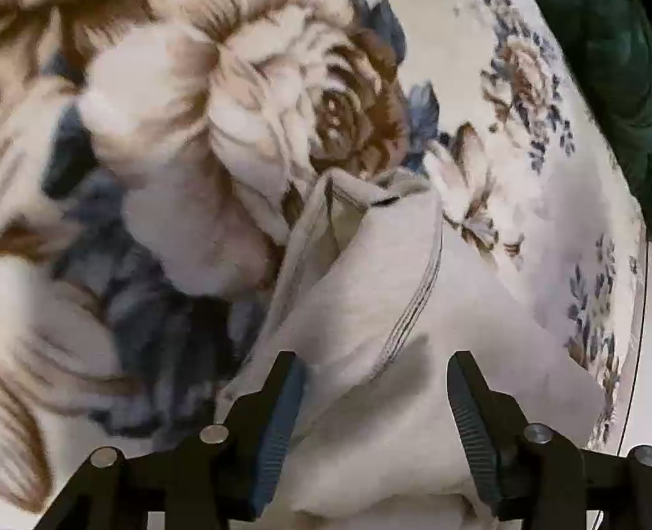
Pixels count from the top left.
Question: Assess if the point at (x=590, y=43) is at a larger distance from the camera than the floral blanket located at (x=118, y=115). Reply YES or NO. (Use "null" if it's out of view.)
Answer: YES

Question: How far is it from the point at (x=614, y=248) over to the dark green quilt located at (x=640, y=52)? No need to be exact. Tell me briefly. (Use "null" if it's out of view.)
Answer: Straight line: 31 cm.

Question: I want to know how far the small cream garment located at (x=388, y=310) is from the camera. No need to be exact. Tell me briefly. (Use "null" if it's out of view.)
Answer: Approximately 14 cm.

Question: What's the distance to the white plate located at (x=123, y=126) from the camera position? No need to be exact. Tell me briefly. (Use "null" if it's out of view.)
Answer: null

